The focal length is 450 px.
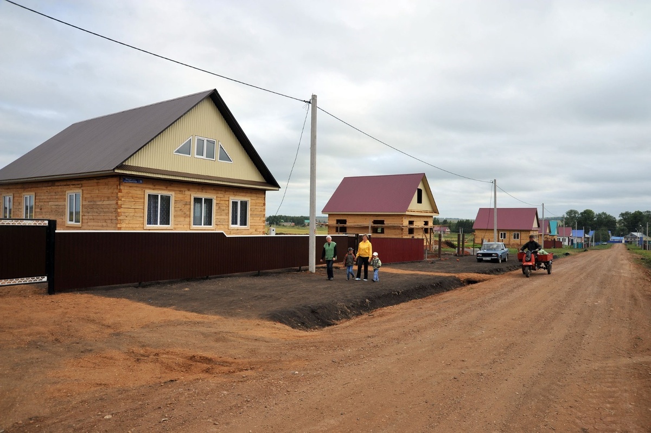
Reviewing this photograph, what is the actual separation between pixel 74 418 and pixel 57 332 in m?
4.31

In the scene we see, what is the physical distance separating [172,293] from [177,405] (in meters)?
8.63

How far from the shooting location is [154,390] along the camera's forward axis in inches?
231

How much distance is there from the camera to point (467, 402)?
5609mm

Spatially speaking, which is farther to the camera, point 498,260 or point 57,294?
point 498,260

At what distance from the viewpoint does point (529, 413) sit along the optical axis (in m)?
5.33

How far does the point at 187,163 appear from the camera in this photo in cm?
2030

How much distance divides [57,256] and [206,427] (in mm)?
9780

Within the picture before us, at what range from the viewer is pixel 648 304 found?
14117 millimetres

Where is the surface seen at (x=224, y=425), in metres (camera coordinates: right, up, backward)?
(-1.10, -2.26, -4.84)

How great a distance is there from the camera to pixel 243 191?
23.1m

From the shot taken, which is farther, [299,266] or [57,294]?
[299,266]

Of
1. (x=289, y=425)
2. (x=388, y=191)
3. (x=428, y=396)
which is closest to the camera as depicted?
(x=289, y=425)

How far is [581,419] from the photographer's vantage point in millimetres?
5172

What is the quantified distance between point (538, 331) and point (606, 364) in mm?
2419

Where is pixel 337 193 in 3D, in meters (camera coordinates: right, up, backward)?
(1.18, 2.36, -45.19)

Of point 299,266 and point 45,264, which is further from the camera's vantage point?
point 299,266

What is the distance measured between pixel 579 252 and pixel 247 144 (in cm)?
6195

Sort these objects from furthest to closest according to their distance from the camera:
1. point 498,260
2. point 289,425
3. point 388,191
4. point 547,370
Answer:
point 388,191, point 498,260, point 547,370, point 289,425

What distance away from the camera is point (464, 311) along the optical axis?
12.3 meters

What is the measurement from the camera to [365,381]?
20.8 feet

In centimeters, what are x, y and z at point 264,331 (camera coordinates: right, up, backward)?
(-131, -249, -962)

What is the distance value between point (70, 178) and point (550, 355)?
63.7 feet
